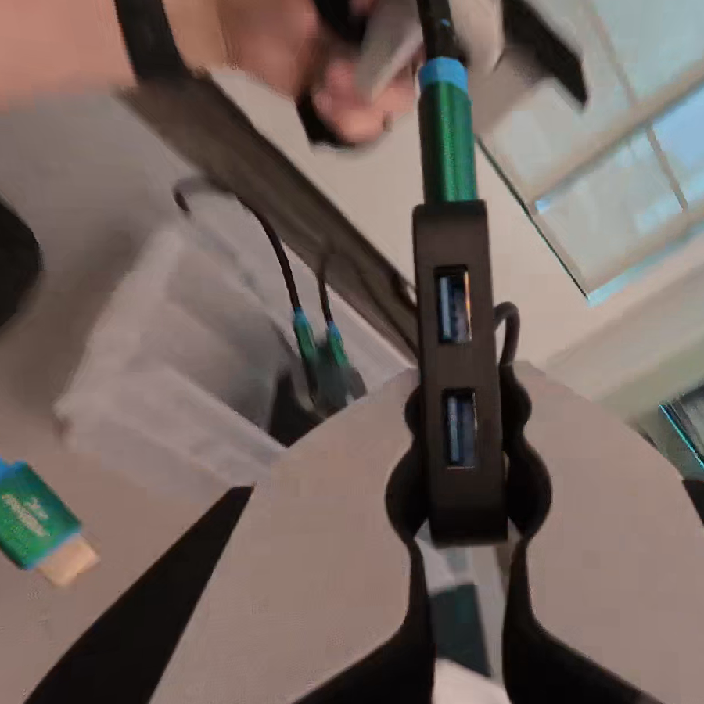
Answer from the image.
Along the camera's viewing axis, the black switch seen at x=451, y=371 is 10.3 cm out.
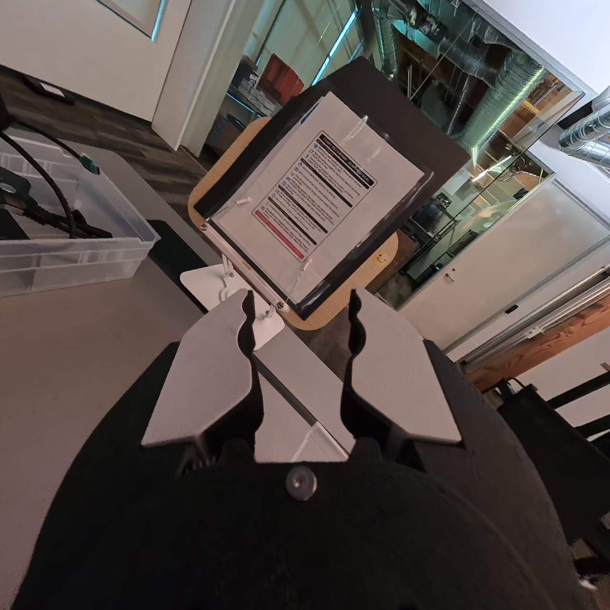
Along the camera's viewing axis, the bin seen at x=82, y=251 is 33.0 cm out.
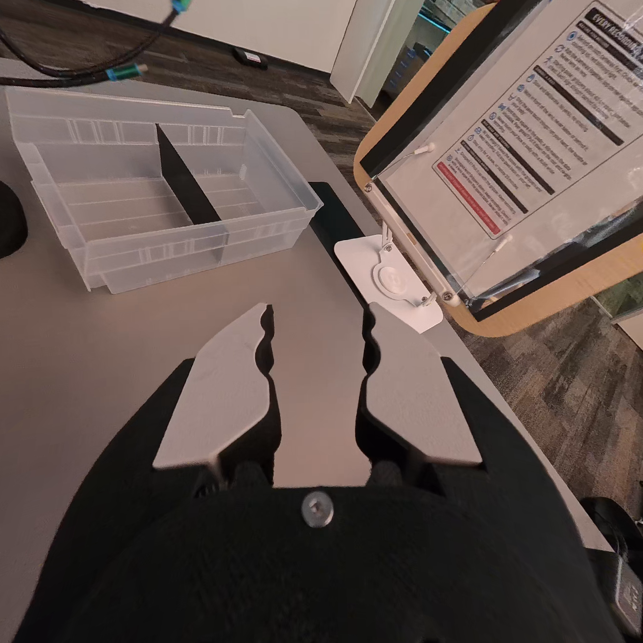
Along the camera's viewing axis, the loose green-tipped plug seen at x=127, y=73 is 24.2 cm out.
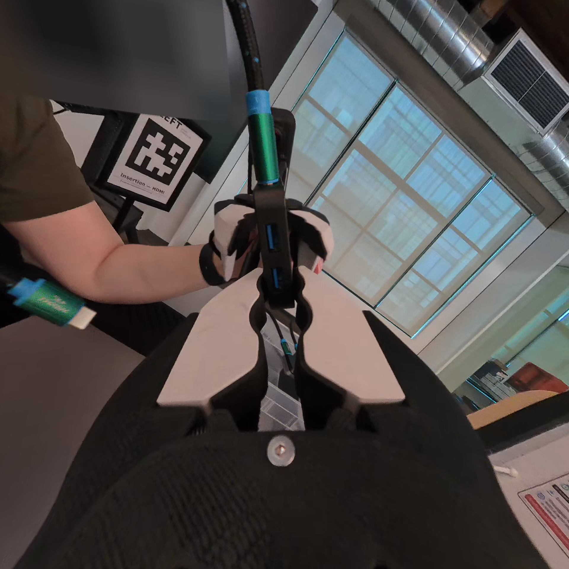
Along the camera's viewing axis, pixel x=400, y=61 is 236.9 cm out.
